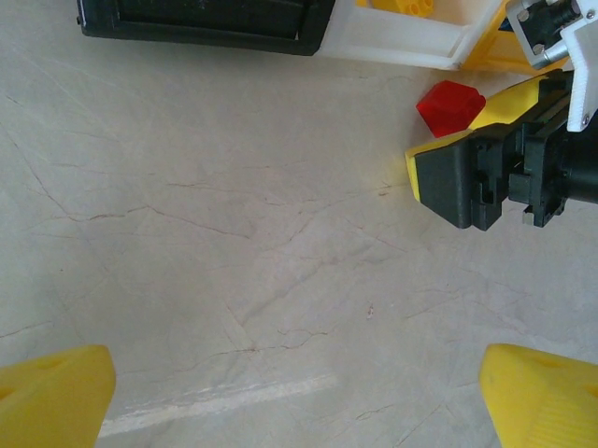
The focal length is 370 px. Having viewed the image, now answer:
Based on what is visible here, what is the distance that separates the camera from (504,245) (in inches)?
12.95

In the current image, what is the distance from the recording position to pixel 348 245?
25.2 centimetres

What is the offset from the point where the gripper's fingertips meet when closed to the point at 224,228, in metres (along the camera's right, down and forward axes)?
(-0.041, -0.033, 0.121)

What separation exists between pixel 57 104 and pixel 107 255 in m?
0.078

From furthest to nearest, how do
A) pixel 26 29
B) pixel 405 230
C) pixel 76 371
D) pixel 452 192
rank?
pixel 405 230 > pixel 452 192 > pixel 26 29 > pixel 76 371

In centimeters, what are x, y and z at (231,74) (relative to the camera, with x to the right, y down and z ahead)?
(-3.7, -9.0, 21.7)

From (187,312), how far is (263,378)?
6.3cm

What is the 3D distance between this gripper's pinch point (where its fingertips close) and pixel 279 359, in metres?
0.143

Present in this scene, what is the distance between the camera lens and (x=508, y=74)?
1.112ft

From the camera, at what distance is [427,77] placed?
11.44 inches

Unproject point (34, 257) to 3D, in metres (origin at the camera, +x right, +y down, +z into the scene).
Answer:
(-0.122, 0.015, 0.171)

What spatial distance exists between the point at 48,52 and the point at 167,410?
192mm

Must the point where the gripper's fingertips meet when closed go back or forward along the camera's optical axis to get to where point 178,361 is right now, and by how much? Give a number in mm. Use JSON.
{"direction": "forward", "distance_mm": 107}

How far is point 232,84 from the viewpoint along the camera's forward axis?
0.713 ft

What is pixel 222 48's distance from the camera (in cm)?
21.6

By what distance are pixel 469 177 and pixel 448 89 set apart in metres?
0.101

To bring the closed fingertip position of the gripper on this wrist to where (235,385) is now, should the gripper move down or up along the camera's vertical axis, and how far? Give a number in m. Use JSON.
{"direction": "down", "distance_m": 0.058}

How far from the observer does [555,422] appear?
6.8cm

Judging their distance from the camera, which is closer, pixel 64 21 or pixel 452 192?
pixel 64 21

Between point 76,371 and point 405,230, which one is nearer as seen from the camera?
point 76,371

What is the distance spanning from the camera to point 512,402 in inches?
3.18

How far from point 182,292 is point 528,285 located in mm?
318

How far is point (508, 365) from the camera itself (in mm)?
81

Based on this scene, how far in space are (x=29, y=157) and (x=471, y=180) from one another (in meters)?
0.235

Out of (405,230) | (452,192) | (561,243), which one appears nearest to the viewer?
(452,192)

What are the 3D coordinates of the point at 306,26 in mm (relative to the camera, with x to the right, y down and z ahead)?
(7, -106, 194)

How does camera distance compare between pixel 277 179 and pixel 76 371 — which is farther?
pixel 277 179
